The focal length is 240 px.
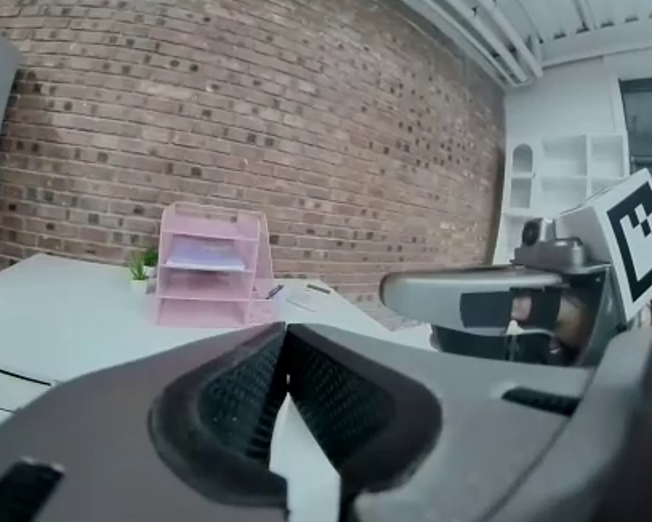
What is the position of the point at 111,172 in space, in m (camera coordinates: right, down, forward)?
(-0.754, -0.285, 0.605)

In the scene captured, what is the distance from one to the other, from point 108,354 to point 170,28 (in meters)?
1.111

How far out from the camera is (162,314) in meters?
0.539

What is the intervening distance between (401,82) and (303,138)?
2.518 feet

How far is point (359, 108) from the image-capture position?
3.469 ft

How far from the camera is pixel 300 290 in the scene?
36.53 inches

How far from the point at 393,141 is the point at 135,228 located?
51.78 inches

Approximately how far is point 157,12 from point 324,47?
2.526 ft

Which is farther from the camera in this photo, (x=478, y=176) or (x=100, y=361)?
(x=478, y=176)

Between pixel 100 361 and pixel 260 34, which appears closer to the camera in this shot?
pixel 100 361

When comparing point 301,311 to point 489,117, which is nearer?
point 301,311

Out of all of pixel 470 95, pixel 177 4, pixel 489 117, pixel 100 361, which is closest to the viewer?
pixel 100 361

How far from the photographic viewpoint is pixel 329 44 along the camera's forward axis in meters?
0.877

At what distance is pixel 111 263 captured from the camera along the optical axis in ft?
2.279

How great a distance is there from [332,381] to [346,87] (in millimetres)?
1265

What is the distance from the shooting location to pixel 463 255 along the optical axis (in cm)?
189.0

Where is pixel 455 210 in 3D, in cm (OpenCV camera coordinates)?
(95.7, -33.3, 168.8)

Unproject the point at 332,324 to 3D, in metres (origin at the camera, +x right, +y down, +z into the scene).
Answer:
(0.022, 0.194, 0.756)

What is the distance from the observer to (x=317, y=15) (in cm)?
80.0

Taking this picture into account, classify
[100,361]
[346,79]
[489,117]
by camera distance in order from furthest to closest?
1. [489,117]
2. [346,79]
3. [100,361]

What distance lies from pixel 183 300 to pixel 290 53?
3.542 feet

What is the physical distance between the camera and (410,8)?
3.527ft

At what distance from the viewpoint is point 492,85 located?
5.766ft
